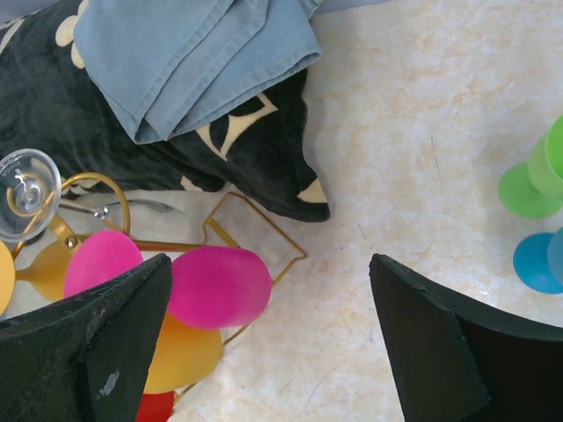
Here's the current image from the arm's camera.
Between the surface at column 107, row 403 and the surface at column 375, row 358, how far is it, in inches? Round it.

about 18 in

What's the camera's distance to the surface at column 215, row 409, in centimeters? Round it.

about 54 cm

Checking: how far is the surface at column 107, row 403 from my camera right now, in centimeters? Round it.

about 9 cm

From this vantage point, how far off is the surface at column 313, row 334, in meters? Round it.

about 0.50 m

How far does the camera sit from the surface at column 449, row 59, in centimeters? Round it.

about 50 cm

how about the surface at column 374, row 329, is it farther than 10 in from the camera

yes

